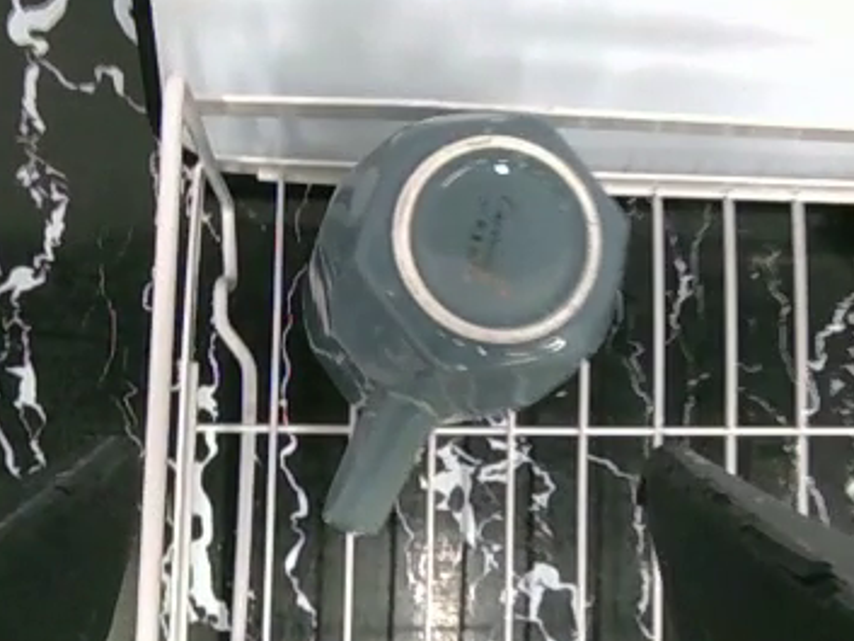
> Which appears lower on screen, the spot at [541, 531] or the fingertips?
The spot at [541, 531] is lower in the shot.
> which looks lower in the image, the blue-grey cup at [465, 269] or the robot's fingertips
The robot's fingertips are lower in the image.
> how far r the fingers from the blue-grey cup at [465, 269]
The blue-grey cup at [465, 269] lies roughly 6.9 centimeters from the fingertips.
